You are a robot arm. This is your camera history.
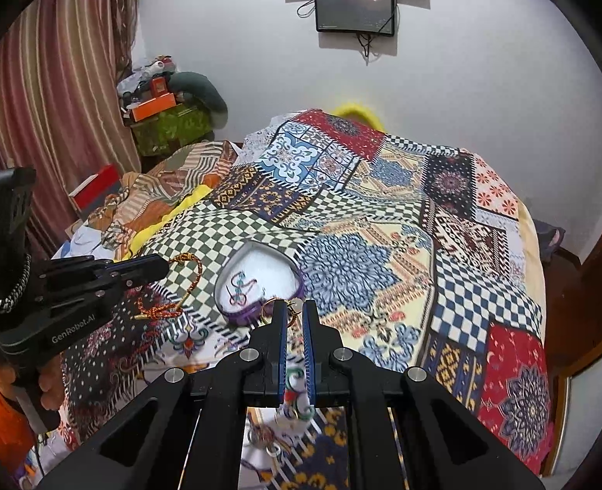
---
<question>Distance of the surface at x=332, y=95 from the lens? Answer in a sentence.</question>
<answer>Measured from the camera, the surface at x=332, y=95 is 1165 millimeters away.</answer>
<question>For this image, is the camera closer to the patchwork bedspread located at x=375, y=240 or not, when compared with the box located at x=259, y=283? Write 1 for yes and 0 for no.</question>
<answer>0</answer>
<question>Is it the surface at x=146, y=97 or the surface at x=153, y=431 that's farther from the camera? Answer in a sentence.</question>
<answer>Of the surface at x=146, y=97 and the surface at x=153, y=431, the one farther from the camera is the surface at x=146, y=97.</answer>
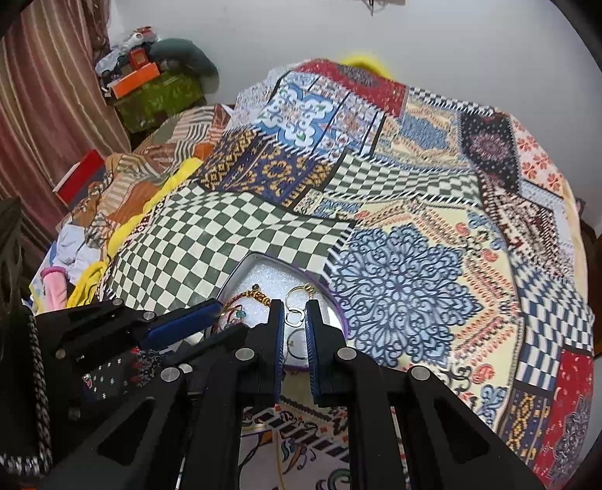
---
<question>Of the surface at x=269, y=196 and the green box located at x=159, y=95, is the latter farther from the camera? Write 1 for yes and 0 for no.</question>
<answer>1</answer>
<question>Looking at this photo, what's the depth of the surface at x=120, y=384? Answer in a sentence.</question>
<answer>The picture puts the surface at x=120, y=384 at a depth of 148 millimeters.</answer>
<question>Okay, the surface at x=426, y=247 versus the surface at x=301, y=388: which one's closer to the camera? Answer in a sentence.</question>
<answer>Comparing the surface at x=426, y=247 with the surface at x=301, y=388, the nearer to the camera is the surface at x=301, y=388.</answer>
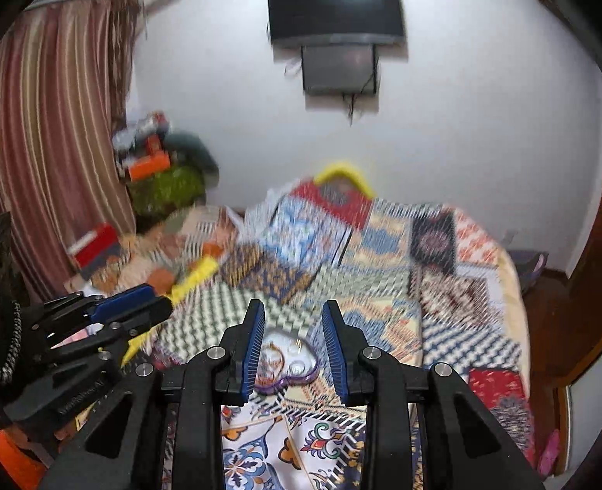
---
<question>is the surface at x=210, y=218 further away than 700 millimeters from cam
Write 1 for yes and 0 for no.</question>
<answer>1</answer>
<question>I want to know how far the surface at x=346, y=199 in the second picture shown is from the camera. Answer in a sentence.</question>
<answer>The distance between the camera and the surface at x=346, y=199 in the second picture shown comes out to 286 millimeters.</answer>
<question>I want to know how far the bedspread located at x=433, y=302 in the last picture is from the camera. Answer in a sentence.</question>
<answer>The camera sees the bedspread located at x=433, y=302 in the last picture at a depth of 403 millimeters.</answer>
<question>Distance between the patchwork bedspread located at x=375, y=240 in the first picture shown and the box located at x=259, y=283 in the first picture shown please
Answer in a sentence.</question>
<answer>The actual distance between the patchwork bedspread located at x=375, y=240 in the first picture shown and the box located at x=259, y=283 in the first picture shown is close to 166 millimeters.</answer>
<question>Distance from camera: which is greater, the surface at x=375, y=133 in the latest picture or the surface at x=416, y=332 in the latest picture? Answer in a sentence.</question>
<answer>Between the surface at x=416, y=332 in the latest picture and the surface at x=375, y=133 in the latest picture, the one that lies farther from the camera is the surface at x=375, y=133 in the latest picture.</answer>
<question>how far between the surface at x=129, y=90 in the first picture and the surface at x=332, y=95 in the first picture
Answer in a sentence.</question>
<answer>Measured in 3D, the distance from the surface at x=129, y=90 in the first picture to the surface at x=332, y=95 in the first picture is 1426 millimeters.</answer>
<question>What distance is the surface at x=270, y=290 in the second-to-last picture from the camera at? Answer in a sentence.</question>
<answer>The picture puts the surface at x=270, y=290 in the second-to-last picture at a depth of 178 millimeters.</answer>
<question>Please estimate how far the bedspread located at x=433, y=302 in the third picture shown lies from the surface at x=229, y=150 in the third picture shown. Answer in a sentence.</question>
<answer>Taking depth into account, the bedspread located at x=433, y=302 in the third picture shown and the surface at x=229, y=150 in the third picture shown are 1563 millimeters apart.</answer>
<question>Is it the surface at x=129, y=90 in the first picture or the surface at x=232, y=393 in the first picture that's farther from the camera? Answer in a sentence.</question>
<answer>Comparing the surface at x=232, y=393 in the first picture and the surface at x=129, y=90 in the first picture, the more distant object is the surface at x=129, y=90 in the first picture.</answer>
